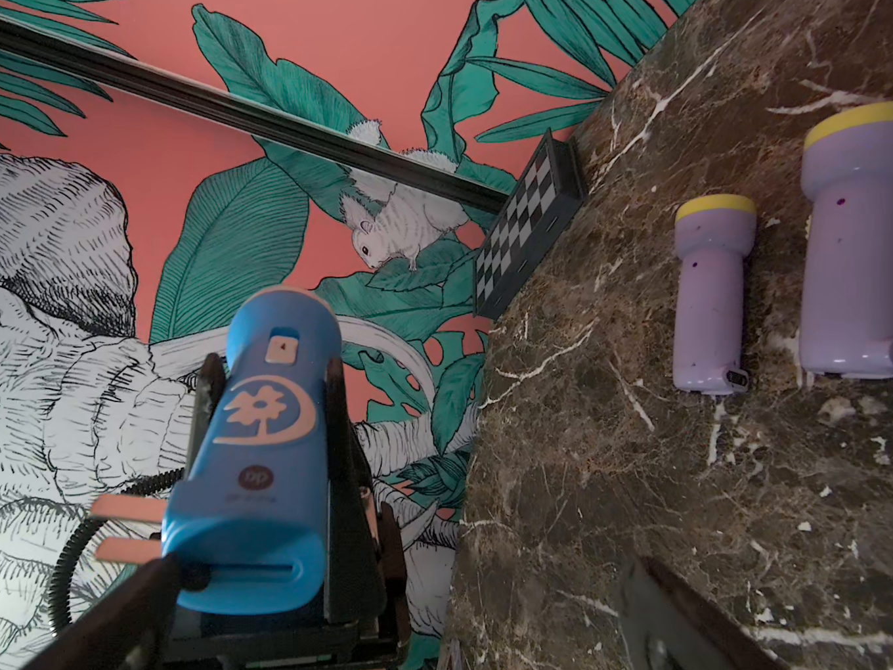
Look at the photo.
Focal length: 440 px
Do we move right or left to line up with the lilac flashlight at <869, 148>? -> right
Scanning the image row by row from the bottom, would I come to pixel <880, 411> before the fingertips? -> no
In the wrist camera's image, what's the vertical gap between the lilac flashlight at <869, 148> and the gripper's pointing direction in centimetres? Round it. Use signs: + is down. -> -6
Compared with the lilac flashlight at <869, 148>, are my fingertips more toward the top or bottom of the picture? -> bottom
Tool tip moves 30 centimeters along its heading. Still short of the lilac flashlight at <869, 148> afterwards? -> no
